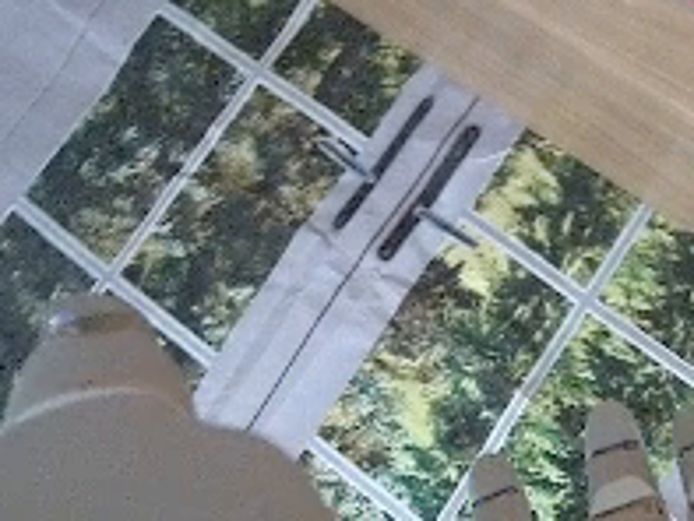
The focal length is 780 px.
For this image, determine the depth of the spot at pixel (685, 135).
A) 229 millimetres B) 120 millimetres C) 437 millimetres
C)
Please report the distance between the lens and the spot at pixel (428, 244).
A) 975 millimetres B) 1551 millimetres C) 613 millimetres
C)
More than 300 millimetres between the camera and the spot at pixel (480, 220)?
A) No B) Yes
B)
I want to know how far the spot at pixel (265, 308) is from the spot at pixel (554, 417).
A) 122 millimetres B) 467 millimetres C) 239 millimetres D) 914 millimetres
C)
Which one's further back, the spot at pixel (512, 58) or the spot at pixel (452, 132)?
A) the spot at pixel (452, 132) B) the spot at pixel (512, 58)
A)
Depth to the spot at pixel (265, 308), please.
A) 1048 millimetres B) 640 millimetres
B)
Estimate how far from the lens the spot at pixel (554, 417) is.
A) 310 millimetres B) 545 millimetres C) 176 millimetres
B)
Between the spot at pixel (685, 135) and the spot at pixel (452, 132), how far is it?
A) 480 millimetres B) 229 millimetres C) 109 millimetres D) 1006 millimetres
B)
